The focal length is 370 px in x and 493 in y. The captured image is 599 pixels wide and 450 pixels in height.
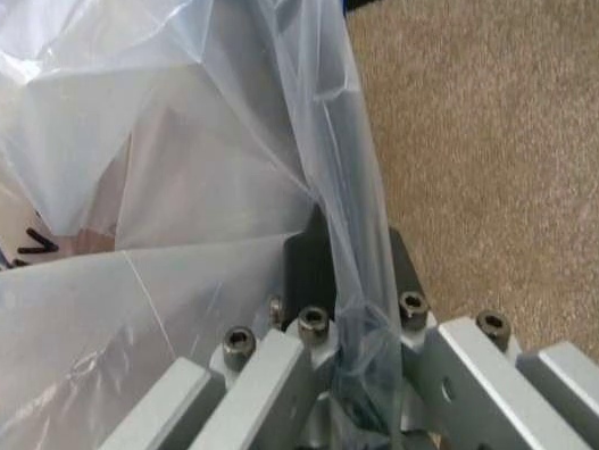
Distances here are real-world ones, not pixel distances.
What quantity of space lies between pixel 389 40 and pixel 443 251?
181 mm

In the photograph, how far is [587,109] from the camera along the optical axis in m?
0.320

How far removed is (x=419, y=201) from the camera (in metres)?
0.367

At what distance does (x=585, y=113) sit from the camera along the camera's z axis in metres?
0.320

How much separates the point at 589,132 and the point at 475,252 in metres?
0.120

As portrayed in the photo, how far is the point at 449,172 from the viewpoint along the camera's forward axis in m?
0.360

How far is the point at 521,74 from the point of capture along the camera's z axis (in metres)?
0.346

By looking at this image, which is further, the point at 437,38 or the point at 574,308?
the point at 437,38

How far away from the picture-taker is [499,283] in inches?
12.97

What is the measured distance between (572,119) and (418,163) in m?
0.131

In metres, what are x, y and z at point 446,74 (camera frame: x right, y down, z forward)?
(0.148, -0.114, 0.373)

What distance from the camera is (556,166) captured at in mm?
324

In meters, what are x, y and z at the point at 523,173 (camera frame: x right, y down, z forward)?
(0.202, -0.035, 0.334)

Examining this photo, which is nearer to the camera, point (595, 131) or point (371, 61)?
point (595, 131)

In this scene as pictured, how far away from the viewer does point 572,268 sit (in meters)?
0.308

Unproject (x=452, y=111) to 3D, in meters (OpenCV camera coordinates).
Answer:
(0.152, -0.084, 0.366)

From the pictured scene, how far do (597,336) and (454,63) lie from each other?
21.9 centimetres

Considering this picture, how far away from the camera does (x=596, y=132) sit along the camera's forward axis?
31.5 cm

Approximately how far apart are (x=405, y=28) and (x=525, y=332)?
25.3cm

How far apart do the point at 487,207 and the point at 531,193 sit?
0.120 feet

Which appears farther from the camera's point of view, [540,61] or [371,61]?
[371,61]
